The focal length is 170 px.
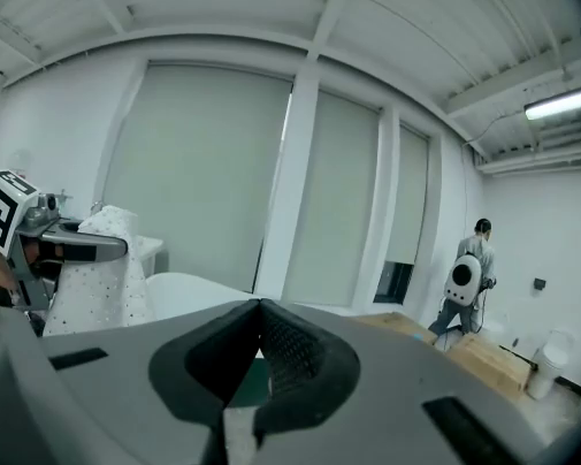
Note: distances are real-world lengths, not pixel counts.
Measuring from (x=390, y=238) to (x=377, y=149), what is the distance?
928 mm

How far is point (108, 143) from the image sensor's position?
874mm

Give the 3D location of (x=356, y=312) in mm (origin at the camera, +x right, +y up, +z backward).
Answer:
(653, -789, -1646)

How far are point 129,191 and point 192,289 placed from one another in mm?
1011

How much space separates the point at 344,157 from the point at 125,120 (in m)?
2.082

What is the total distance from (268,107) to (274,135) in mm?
268

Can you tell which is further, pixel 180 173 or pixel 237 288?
pixel 237 288

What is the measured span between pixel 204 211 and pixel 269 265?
68.3 cm

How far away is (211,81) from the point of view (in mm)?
1101

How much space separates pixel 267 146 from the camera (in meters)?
1.335

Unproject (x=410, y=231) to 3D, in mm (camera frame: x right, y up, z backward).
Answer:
(1355, -19, -1823)

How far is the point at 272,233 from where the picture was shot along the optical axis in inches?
51.59

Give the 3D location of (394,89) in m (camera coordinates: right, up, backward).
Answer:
(1.136, 1.430, -1.352)

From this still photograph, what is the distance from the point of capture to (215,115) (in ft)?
3.850

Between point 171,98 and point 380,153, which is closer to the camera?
point 171,98

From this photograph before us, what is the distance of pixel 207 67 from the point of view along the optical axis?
1.064 metres

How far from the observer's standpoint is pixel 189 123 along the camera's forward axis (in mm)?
1127

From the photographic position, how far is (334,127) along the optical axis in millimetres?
1444

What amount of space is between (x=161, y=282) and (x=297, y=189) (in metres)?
1.132

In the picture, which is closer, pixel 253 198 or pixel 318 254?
pixel 253 198

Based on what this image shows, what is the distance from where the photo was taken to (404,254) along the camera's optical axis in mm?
1843
